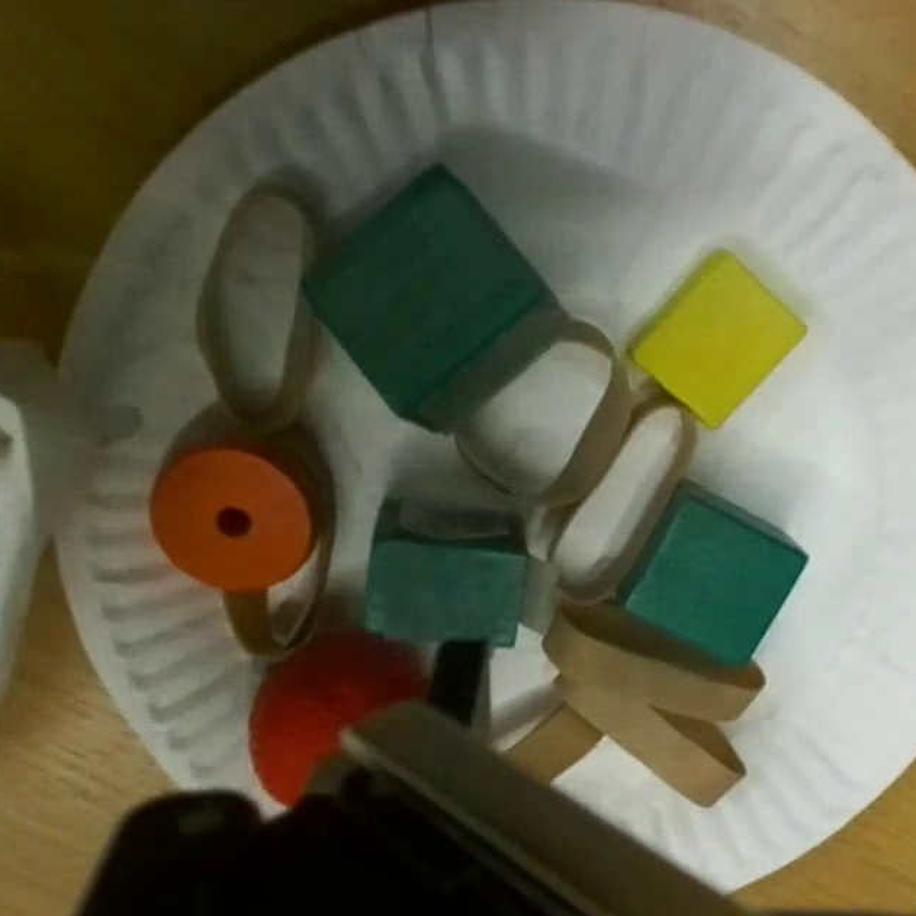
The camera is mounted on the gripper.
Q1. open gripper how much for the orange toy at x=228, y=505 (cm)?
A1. 3.4 centimetres

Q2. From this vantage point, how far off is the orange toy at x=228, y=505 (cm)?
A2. 23.2 centimetres

